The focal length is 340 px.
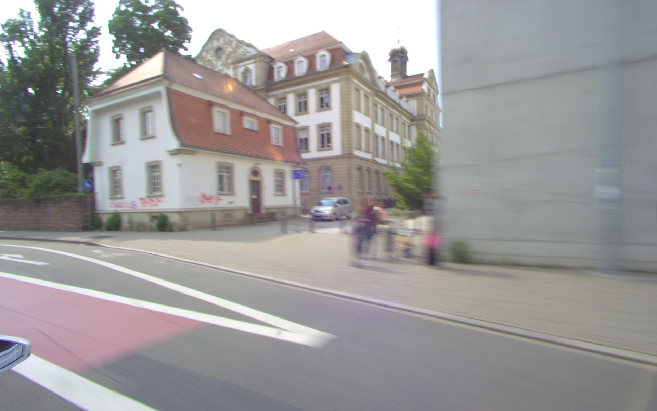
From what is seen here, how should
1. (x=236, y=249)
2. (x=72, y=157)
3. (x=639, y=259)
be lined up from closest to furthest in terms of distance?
1. (x=639, y=259)
2. (x=236, y=249)
3. (x=72, y=157)

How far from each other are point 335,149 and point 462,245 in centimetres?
3089

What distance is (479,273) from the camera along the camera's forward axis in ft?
22.1

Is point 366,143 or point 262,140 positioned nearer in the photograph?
point 262,140

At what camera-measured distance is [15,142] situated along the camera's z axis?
27.9m

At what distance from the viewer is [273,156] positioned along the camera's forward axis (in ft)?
79.9

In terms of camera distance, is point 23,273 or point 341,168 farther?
point 341,168

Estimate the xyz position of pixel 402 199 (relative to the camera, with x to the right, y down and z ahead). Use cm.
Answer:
(620, -101, 2831)

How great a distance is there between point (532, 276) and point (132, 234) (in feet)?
57.0

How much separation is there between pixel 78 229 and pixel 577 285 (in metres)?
26.3

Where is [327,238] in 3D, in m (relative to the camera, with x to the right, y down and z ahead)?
(-0.04, 0.97, 12.40)

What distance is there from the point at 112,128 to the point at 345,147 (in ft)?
72.4

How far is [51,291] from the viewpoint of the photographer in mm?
6238

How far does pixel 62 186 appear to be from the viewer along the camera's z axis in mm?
24707

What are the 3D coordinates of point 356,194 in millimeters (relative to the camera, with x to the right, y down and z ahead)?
(3070, -1934, 37817)

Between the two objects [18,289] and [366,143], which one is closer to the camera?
[18,289]

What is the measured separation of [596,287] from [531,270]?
1.29 meters

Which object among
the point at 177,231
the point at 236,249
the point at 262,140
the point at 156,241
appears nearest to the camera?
the point at 236,249

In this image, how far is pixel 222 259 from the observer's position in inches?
383

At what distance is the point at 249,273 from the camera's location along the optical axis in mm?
7968

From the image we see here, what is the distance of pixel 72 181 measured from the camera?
25542 millimetres

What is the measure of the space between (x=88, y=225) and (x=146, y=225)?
5493mm

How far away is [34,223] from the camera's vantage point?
83.3 ft
